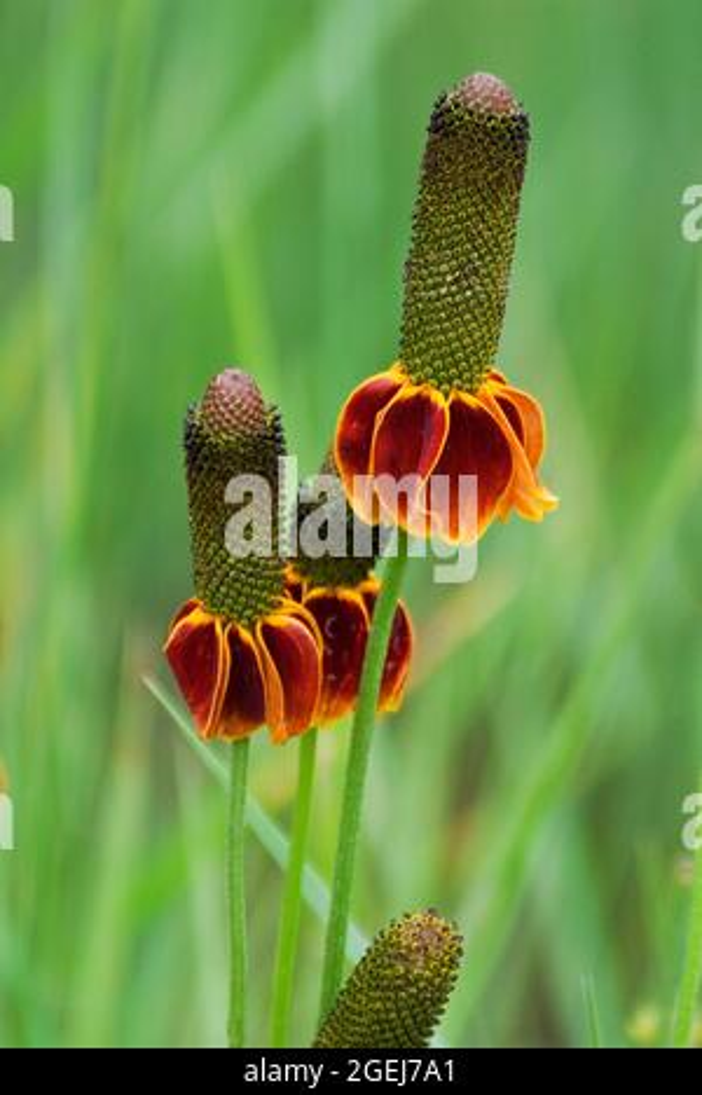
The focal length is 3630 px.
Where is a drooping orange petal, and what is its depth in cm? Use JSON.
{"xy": [363, 434], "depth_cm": 35.7}
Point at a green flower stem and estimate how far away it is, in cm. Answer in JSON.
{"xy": [359, 775], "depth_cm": 35.4}
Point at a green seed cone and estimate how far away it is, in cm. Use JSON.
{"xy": [464, 235], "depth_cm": 35.7}
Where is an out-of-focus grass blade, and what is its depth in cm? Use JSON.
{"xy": [258, 822], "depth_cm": 37.9}
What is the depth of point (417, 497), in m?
0.348
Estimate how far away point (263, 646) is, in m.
0.360
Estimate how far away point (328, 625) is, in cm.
37.9
